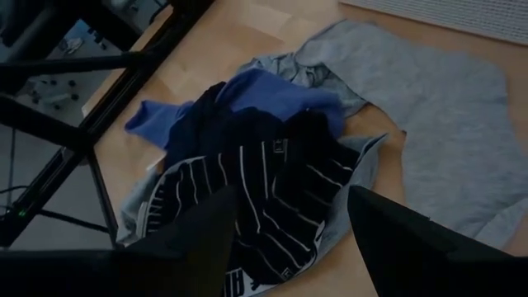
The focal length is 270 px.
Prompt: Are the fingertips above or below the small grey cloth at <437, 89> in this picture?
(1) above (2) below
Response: 2

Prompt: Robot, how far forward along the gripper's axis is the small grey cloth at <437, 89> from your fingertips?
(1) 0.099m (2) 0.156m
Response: 2

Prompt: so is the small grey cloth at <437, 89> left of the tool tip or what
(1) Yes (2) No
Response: 2

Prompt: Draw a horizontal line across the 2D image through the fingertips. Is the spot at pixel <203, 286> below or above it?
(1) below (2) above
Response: 1

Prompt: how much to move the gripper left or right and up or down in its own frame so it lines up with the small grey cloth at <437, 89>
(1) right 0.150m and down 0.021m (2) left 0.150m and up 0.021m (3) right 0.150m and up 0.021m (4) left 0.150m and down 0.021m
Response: 3

